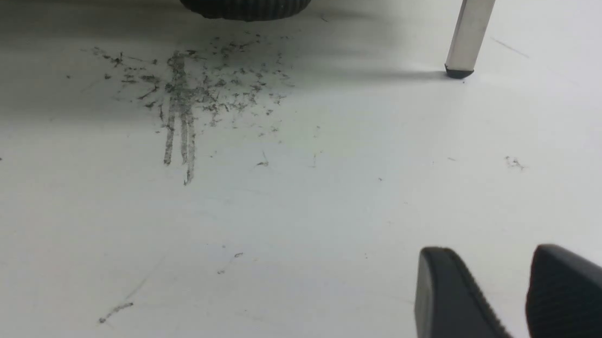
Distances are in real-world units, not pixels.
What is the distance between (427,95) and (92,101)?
0.815 ft

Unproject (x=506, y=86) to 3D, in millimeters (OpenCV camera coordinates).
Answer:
(161, -65, 389)

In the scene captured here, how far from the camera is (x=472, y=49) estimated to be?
378 millimetres

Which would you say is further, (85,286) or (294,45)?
(294,45)

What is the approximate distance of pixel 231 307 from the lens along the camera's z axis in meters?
0.242

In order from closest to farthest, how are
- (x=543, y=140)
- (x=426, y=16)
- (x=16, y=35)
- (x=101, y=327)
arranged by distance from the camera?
(x=101, y=327) < (x=543, y=140) < (x=16, y=35) < (x=426, y=16)

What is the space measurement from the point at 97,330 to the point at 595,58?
1.421ft

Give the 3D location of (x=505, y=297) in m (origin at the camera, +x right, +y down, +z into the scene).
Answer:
(0.104, 0.065, 0.252)

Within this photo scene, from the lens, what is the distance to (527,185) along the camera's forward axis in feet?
1.021

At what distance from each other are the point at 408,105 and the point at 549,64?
0.465 ft

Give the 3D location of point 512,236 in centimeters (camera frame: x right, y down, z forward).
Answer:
(12.0, 3.8, 28.1)

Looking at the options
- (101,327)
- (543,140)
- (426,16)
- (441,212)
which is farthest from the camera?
(426,16)

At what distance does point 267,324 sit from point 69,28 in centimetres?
33.2

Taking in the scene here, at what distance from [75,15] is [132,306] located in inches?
12.42

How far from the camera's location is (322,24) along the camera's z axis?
0.452 m

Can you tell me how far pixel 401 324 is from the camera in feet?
0.782

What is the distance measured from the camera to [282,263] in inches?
10.28

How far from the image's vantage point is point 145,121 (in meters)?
0.341

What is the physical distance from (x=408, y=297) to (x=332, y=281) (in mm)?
39

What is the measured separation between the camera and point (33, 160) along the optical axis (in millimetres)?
309

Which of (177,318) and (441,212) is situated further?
(441,212)

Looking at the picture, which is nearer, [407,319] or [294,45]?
[407,319]

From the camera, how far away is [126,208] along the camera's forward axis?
0.930 ft
